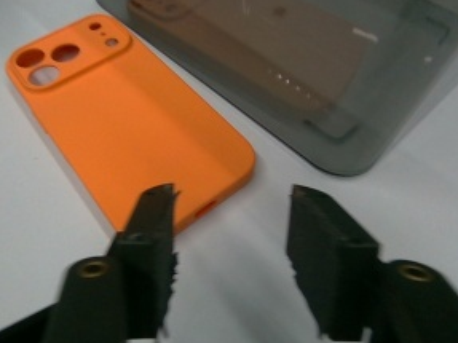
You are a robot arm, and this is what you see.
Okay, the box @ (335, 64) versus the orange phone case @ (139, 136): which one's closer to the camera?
orange phone case
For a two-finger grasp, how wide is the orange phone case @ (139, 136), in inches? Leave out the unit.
2.8
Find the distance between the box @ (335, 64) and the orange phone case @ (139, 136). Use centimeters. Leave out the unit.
12.5
